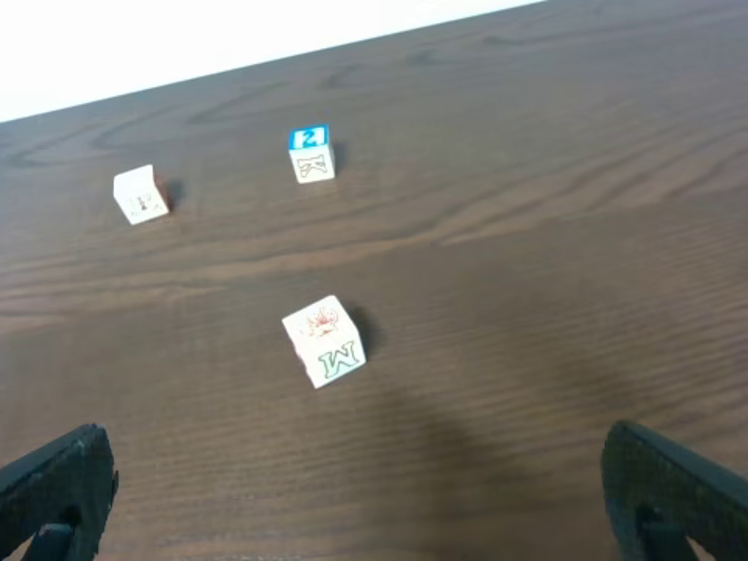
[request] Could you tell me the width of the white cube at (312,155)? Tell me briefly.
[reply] Just about 3.0 cm.
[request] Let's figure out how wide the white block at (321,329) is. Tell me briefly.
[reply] Just about 3.2 cm.
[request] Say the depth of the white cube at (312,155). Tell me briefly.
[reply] Close to 37.2 cm.
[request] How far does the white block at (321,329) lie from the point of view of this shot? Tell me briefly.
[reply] 25.5 cm from the camera.
